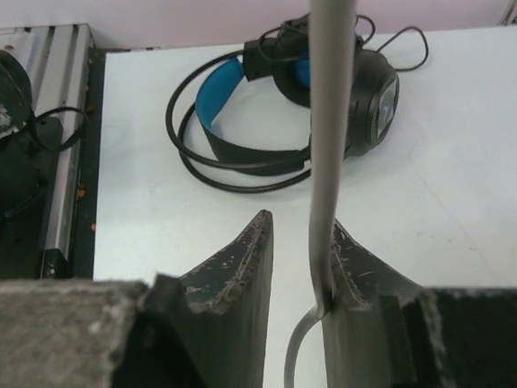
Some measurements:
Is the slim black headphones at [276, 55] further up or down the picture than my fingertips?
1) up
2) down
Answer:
1) up
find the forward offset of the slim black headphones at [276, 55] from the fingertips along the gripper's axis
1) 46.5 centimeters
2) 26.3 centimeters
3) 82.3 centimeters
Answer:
2) 26.3 centimeters
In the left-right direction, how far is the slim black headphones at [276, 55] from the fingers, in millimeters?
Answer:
18 millimeters left
